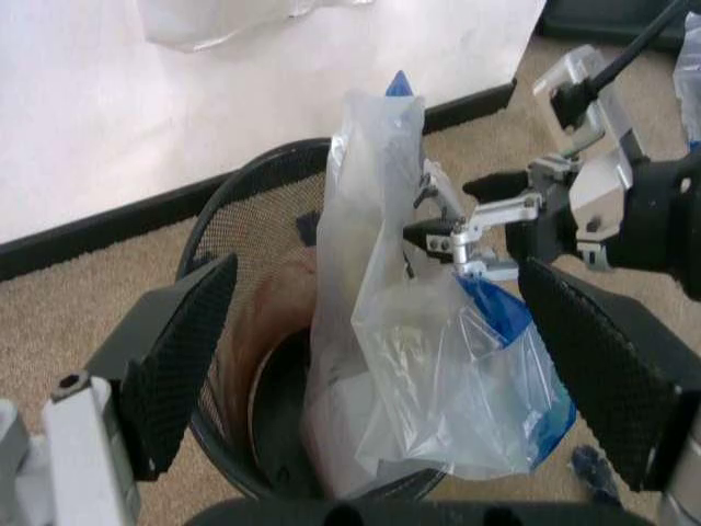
What depth would a depth sensor at the camera report for the point at <629, 430>? Measure in meters. Roughly is fine. -> 0.08 meters
How far off is the point at <659, 92> from whoever took this picture? Measure in meters. Roughly is fine. -> 0.89 meters
Checking: how far is the point at <239, 112> from my camera right now? Measure in meters. Roughly is fine. -> 0.50 meters
Given the point at <584, 380> and the point at <698, 129>, return the one farther from the camera. -> the point at <698, 129>
Estimate the distance from the camera to the point at <99, 246>. Measure in meters. Roughly is fine. -> 0.53 meters
